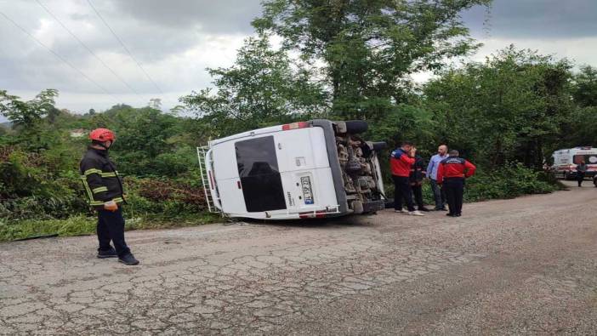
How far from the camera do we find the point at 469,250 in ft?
23.7

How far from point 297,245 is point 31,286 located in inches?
145

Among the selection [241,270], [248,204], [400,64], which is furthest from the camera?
[400,64]

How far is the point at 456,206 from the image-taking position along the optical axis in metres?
11.1

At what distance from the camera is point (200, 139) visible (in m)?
15.5

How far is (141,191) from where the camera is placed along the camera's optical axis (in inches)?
430

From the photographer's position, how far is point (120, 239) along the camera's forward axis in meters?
5.84

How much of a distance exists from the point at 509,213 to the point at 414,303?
804cm

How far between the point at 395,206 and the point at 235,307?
7.94 metres

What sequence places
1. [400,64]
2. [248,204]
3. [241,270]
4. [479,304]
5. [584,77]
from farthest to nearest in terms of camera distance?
[584,77] → [400,64] → [248,204] → [241,270] → [479,304]

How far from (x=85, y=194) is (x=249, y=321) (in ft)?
23.9

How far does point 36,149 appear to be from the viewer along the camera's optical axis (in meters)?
11.8

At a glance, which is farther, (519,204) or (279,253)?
(519,204)

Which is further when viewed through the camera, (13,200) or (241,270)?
(13,200)

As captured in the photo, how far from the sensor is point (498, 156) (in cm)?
2212

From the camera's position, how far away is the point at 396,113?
42.8ft

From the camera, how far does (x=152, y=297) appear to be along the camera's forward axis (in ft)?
15.2

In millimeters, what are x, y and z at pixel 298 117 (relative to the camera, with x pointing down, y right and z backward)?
(-1416, 12, -13586)

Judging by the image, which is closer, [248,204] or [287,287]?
[287,287]

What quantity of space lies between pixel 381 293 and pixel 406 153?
21.1ft

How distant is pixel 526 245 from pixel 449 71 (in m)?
12.3

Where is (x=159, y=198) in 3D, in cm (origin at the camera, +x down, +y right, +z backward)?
(68, -309, -1071)

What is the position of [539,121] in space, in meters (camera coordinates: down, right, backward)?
(-2.42, 12.49, -24.95)
